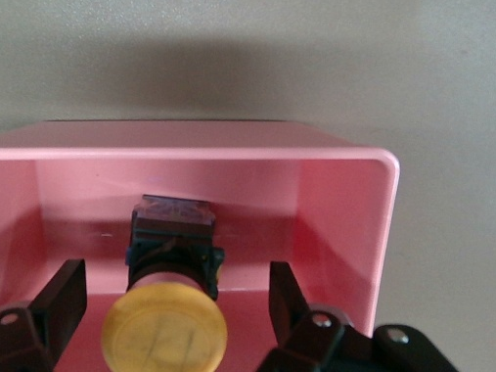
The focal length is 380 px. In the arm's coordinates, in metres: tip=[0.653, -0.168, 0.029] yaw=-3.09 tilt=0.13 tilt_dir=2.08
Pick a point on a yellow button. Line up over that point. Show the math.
Yellow button: pixel (164, 330)
Spot straight below the gripper: (180, 240)
Offset right in the image ≈ -0.005 m
Offset up in the image ≈ 0.014 m (as if seen from straight overhead; perspective puts the point's pixel below the landing spot)
Image right, in the arm's axes = (cos(yaw), sin(yaw)) = (cos(-3.09), sin(-3.09)) = (-0.999, -0.052)
Image up, in the arm's axes = (-sin(yaw), cos(yaw)) = (0.052, -0.999)
Move = offset right · image right + offset up · image up = -0.005 · (-0.999, -0.052) + 0.014 · (0.052, -0.999) = (0.006, -0.014) m
Target = tip + move = (0.653, -0.168) + (0.006, -0.014) = (0.659, -0.182) m
Length of the move = √(0.006² + (-0.014)²) = 0.015 m
Already lined up (within 0.02 m)? 0.015 < 0.02, so yes
